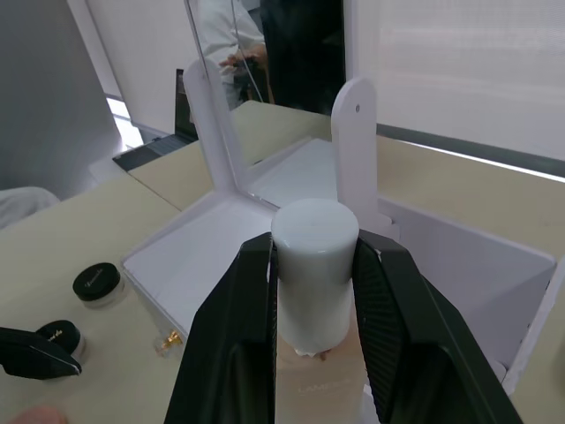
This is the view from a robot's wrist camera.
the white-capped bottle at (315, 269) distance from the surface at (166, 230): 266 mm
which farther the surface at (506, 148) or the surface at (550, 261): the surface at (506, 148)
spatial distance the surface at (349, 271) to the surface at (176, 258): 232 mm
camera-to-white-capped bottle at (315, 269) distance: 89 mm
the surface at (313, 314) depth: 98 mm
